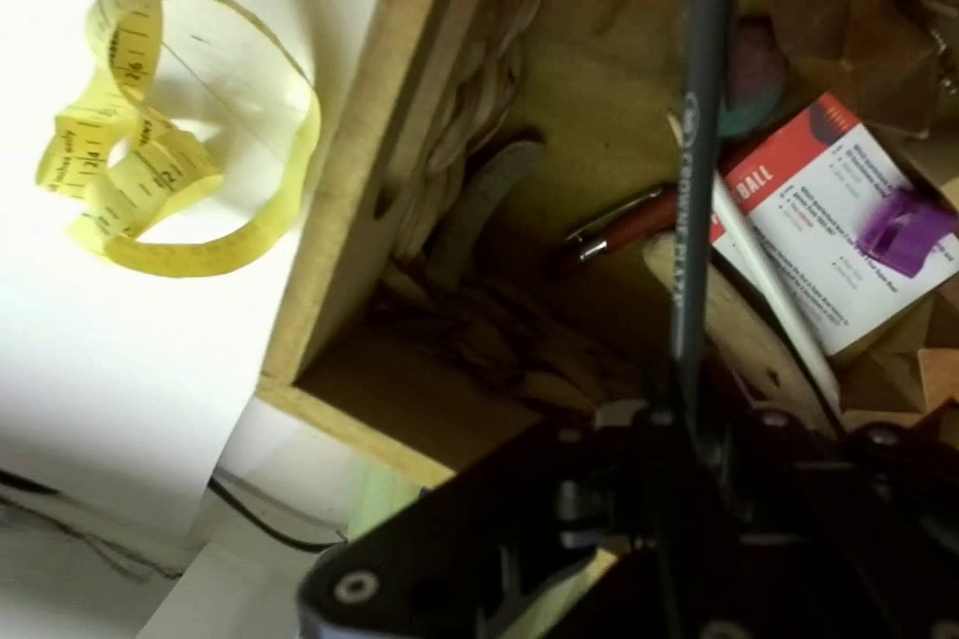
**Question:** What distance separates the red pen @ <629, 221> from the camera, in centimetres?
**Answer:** 24.5 centimetres

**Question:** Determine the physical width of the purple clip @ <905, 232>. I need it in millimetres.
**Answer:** 22 millimetres

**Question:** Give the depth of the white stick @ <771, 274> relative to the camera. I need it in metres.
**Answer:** 0.240 metres

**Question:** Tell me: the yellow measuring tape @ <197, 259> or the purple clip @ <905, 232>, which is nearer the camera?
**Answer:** the purple clip

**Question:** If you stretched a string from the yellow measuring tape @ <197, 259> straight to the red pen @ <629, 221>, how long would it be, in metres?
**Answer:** 0.171 metres

